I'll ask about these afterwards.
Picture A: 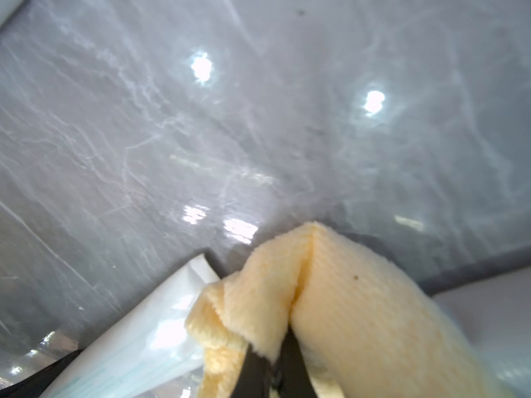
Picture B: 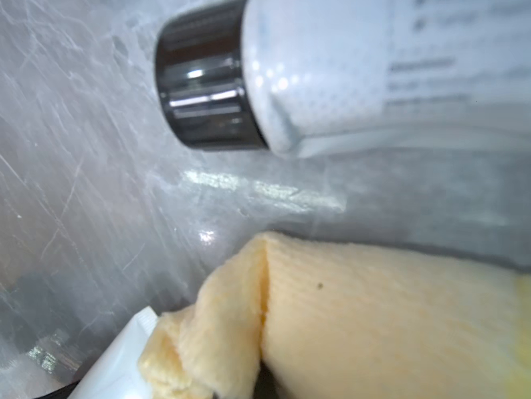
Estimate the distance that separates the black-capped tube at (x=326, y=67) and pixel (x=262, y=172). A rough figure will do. 41 mm
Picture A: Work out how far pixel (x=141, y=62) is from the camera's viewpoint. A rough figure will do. 83 mm
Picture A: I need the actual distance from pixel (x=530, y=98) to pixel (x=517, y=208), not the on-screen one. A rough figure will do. 30 mm
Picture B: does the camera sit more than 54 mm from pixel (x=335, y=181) Yes
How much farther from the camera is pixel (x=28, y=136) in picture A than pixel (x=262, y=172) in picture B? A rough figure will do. 28 mm
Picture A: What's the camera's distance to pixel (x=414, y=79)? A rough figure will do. 64 mm
